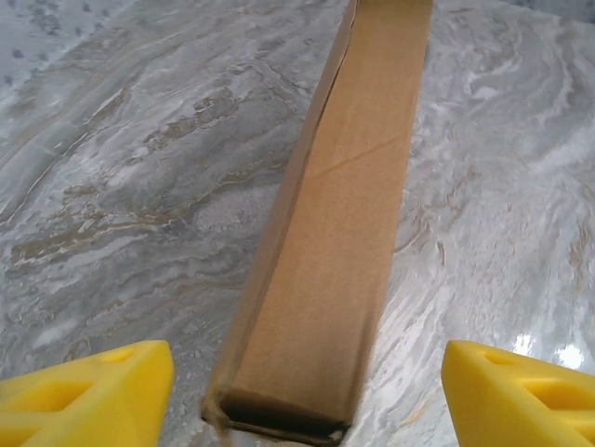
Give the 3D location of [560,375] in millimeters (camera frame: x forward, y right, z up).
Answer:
(70, 50, -29)

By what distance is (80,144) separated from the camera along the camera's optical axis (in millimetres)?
382

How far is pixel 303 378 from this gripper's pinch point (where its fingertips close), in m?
0.02

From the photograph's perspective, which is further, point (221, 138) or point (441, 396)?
point (221, 138)

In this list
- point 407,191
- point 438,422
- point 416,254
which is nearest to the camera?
point 438,422

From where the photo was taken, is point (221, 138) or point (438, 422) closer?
point (438, 422)

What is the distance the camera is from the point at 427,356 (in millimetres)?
277

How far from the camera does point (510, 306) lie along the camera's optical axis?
0.980 feet

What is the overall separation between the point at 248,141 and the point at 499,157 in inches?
10.53

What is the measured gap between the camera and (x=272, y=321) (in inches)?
4.71

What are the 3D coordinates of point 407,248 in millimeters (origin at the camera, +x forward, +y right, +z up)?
(325, 94, -21)

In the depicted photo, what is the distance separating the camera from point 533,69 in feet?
1.53

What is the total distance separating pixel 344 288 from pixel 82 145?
1.207ft

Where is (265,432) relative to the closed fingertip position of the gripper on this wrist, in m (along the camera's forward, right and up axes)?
(0.021, -0.013, -0.031)

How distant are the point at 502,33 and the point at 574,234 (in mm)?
325

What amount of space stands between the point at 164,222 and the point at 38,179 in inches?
5.60

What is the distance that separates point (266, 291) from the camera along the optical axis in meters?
0.12

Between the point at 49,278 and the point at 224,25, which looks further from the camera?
the point at 224,25

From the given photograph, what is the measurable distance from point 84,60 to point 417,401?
527 mm

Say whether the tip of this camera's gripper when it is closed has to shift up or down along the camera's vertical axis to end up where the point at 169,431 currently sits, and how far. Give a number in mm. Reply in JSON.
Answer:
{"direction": "down", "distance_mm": 107}

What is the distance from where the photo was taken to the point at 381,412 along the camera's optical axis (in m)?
0.26

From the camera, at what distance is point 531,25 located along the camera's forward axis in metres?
0.52

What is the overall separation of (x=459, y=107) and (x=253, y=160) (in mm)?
250

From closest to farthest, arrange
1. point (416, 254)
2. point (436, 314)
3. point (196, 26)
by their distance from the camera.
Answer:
point (436, 314), point (416, 254), point (196, 26)

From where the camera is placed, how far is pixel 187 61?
0.46 meters

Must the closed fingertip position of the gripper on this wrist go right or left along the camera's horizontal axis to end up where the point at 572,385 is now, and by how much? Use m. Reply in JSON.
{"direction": "right", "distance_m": 0.050}

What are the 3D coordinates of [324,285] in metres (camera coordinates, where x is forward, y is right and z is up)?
(0.128, 0.008, -0.021)
